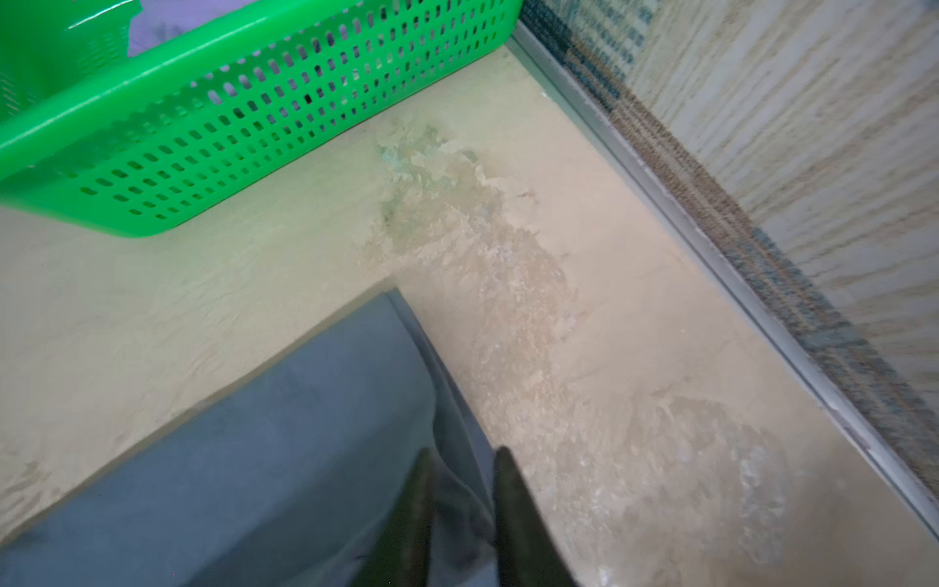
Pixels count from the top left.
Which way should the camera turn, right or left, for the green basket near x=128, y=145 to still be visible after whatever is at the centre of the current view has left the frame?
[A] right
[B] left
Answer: B
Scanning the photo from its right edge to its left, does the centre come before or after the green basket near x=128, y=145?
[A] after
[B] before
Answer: B
